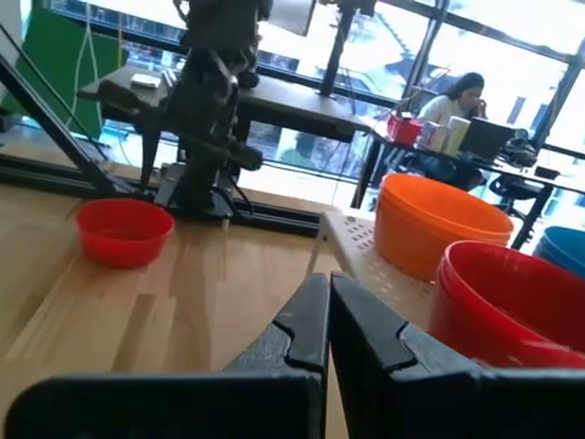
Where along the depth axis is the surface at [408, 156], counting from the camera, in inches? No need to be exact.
112 inches
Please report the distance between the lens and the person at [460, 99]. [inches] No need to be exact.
104 inches
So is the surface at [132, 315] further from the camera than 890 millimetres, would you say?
No
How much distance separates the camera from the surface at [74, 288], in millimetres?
436 millimetres
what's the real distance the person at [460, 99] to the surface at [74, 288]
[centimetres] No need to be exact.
274 centimetres
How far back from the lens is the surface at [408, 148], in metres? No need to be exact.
2.34 metres
